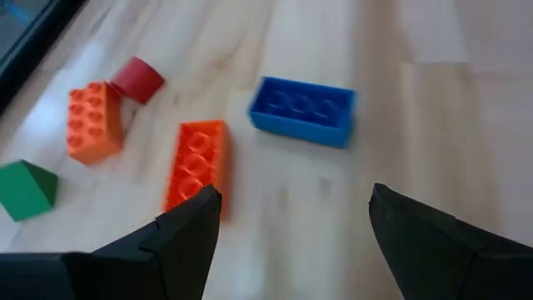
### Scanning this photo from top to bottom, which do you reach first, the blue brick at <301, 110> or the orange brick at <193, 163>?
the blue brick

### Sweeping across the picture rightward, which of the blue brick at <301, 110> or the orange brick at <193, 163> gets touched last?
the blue brick

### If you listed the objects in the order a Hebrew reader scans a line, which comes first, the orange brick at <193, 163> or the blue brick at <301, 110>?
the blue brick

